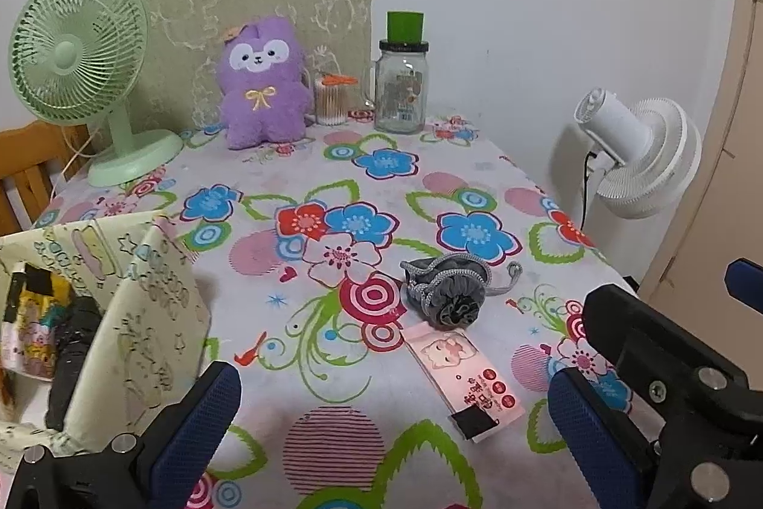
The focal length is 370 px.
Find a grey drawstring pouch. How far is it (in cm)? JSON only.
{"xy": [449, 287], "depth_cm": 23.4}
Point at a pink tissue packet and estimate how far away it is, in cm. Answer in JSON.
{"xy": [467, 376], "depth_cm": 21.5}
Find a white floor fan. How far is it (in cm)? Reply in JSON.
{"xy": [639, 151], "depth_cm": 59.9}
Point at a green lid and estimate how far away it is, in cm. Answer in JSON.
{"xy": [405, 28], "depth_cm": 44.6}
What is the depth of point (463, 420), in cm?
19.3
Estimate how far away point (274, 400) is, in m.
0.208
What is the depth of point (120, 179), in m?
0.420
